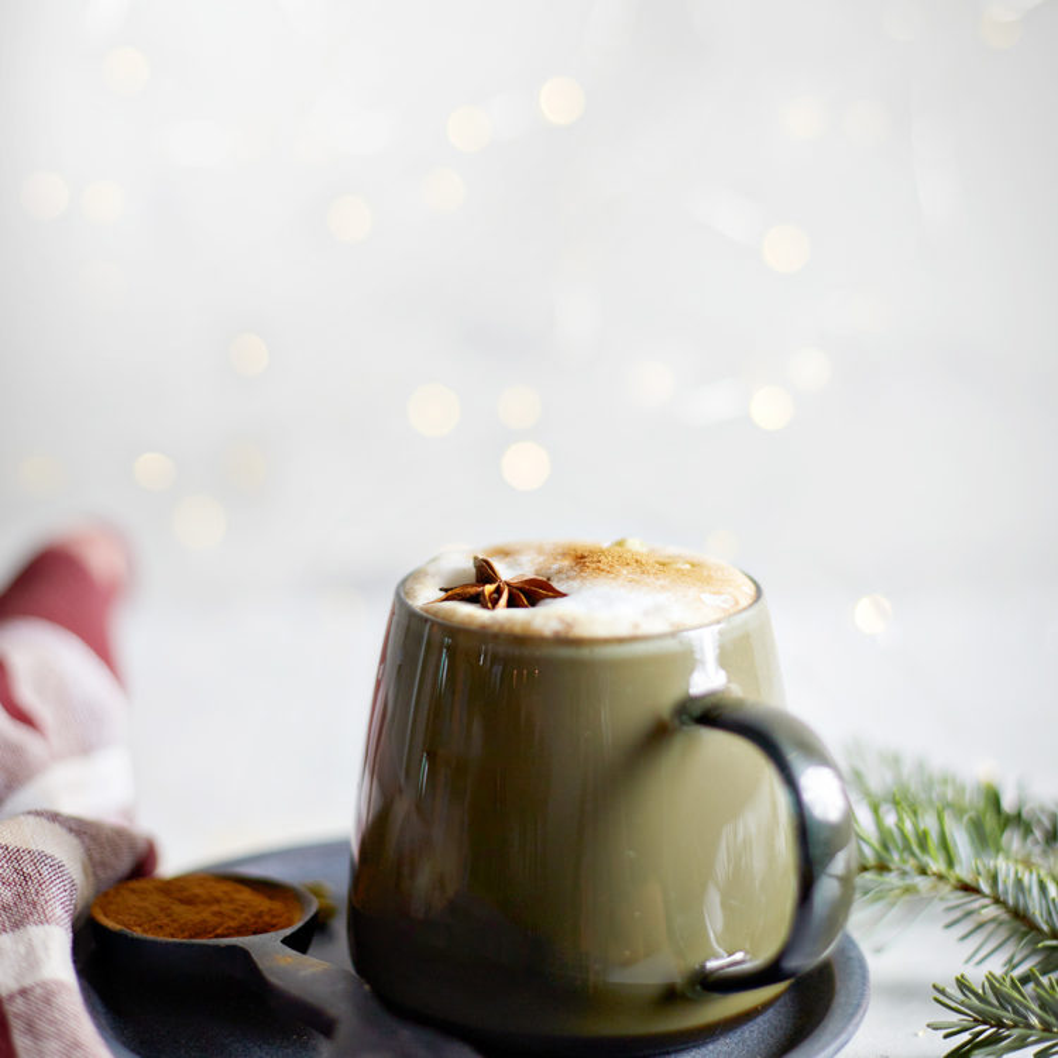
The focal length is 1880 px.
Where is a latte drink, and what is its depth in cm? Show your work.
Position in the image: (590, 590)
Edge pixels: (404, 587), (756, 593)
Apparent span = √((756 - 404)² + (593 - 587)²) = 352 px
Actual span ≈ 8.0 cm
Distance = focal length · actual span / apparent span = 1880 · 8.0 / 352 = 42.7 cm
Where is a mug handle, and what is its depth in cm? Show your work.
Position in the image: (813, 841)
Edge pixels: (782, 711), (796, 974)
Apparent span = √((796 - 782)² + (974 - 711)²) = 263 px
Actual span ≈ 5.4 cm
Distance = focal length · actual span / apparent span = 1880 · 5.4 / 263 = 38.6 cm
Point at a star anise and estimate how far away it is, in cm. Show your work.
Position in the image: (500, 588)
Edge pixels: (442, 588), (564, 593)
Apparent span = √((564 - 442)² + (593 - 588)²) = 122 px
Actual span ≈ 2.8 cm
Distance = focal length · actual span / apparent span = 1880 · 2.8 / 122 = 43.1 cm
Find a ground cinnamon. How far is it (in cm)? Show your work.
Position in the image: (198, 907)
Edge pixels: (92, 906), (301, 907)
Apparent span = √((301 - 92)² + (907 - 906)²) = 209 px
Actual span ≈ 5.1 cm
Distance = focal length · actual span / apparent span = 1880 · 5.1 / 209 = 45.9 cm
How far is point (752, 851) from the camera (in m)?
0.41
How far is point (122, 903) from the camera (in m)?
0.45
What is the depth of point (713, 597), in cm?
42.0
